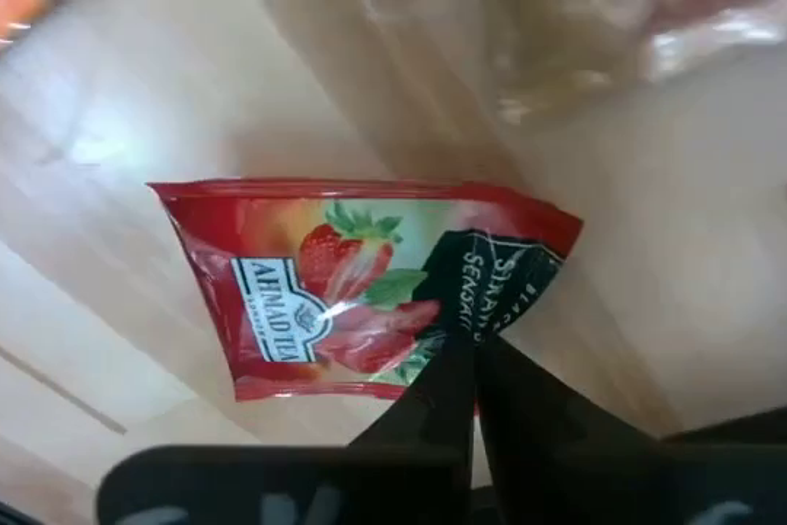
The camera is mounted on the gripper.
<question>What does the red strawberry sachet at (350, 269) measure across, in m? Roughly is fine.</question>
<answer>0.07 metres</answer>
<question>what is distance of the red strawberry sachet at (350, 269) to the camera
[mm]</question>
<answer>91 millimetres</answer>
